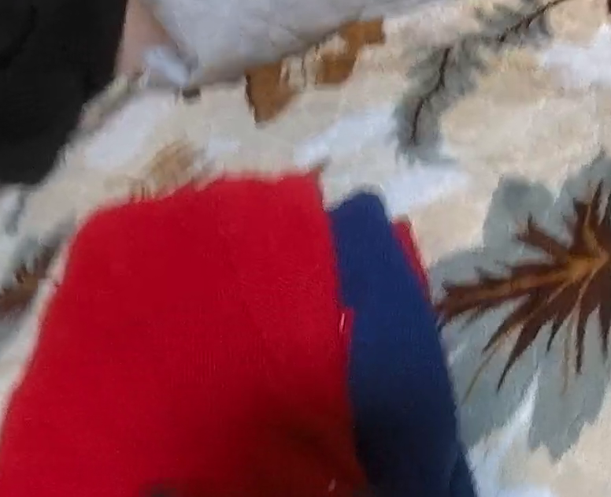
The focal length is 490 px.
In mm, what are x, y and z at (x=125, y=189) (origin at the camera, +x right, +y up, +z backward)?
(-143, 53, -374)

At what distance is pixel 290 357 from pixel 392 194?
0.134m

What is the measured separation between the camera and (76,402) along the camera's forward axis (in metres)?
0.164

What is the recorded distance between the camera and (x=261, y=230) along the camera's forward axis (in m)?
0.205

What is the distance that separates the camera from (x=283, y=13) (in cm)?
35.4

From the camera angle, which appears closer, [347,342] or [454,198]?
[347,342]

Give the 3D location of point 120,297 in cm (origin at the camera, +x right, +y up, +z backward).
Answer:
(-8.1, -1.9, -20.2)

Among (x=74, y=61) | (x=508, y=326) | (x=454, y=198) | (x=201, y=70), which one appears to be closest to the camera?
(x=508, y=326)

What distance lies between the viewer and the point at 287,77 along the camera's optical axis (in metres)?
0.365

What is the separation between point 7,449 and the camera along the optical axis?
0.503 ft

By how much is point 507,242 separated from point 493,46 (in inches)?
6.38

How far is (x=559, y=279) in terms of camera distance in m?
0.198

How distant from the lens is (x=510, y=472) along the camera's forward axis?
0.154 m

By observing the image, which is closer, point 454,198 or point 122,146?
point 454,198

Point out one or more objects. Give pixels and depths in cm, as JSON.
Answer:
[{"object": "folded red knitted garment", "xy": [190, 377], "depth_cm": 16.1}, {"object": "dark blue cloth", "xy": [397, 346], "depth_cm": 16.1}]

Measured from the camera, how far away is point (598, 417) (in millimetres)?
154

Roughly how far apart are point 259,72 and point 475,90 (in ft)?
0.570

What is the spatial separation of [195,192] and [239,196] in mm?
28
